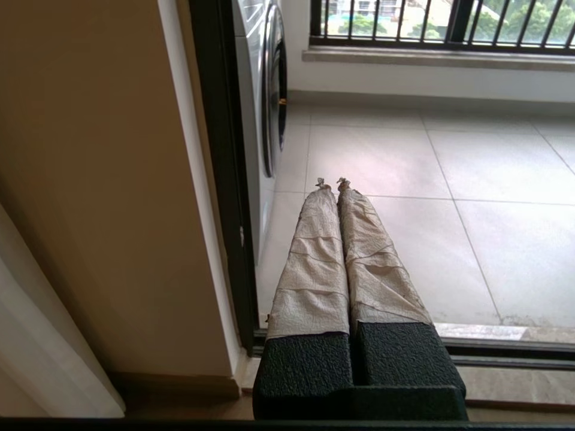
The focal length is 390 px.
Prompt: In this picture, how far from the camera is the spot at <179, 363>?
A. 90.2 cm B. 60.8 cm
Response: A

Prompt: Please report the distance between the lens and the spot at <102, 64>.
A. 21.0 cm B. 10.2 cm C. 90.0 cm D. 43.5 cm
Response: D

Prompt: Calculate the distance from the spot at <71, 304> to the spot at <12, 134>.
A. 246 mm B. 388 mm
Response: B

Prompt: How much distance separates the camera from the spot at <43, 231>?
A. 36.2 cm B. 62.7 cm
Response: B

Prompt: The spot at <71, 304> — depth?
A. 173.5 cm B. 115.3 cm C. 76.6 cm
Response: C

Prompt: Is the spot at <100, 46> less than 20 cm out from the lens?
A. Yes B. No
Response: B

